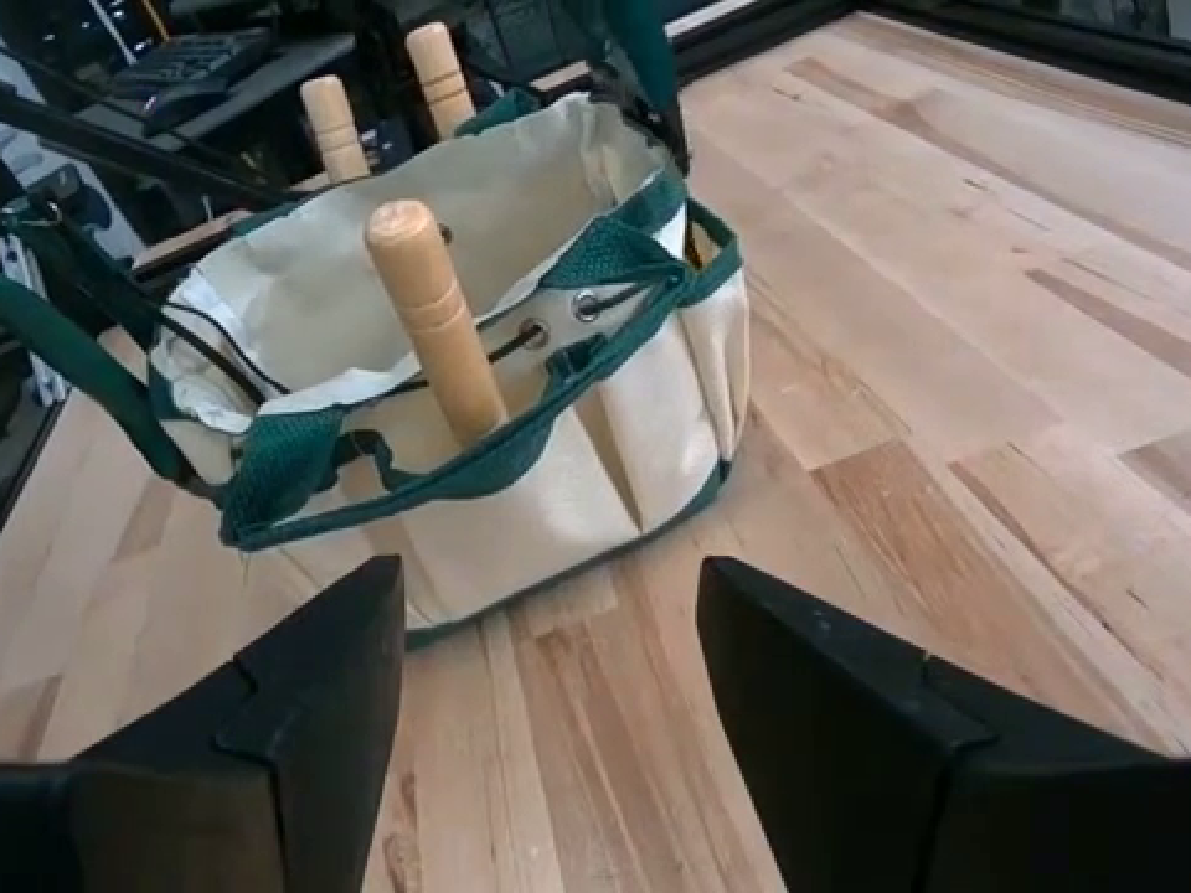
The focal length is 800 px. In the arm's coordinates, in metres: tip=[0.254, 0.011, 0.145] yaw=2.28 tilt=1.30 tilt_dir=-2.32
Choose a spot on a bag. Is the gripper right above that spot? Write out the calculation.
Bag: at (499, 420)
Going straight down, the gripper lands: below the picture
Offset right in the picture: about -0.026 m
Offset up in the picture: about 0.107 m
Picture right, in the arm's axes = (cos(yaw), sin(yaw)) = (cos(2.28), sin(2.28)) = (-0.651, 0.759)
Picture up, in the arm's axes = (-sin(yaw), cos(yaw)) = (-0.759, -0.651)
Move = offset right * picture right + offset up * picture up = -0.026 * (-0.651, 0.759) + 0.107 * (-0.759, -0.651) = (-0.064, -0.089) m
New position = tip + move = (0.254, 0.011) + (-0.064, -0.089) = (0.190, -0.078) m
Distance to move = sqrt((-0.064)^2 + (-0.089)^2) = 0.110 m
Lined up (within 0.02 m)? 0.110 >= 0.02, so no
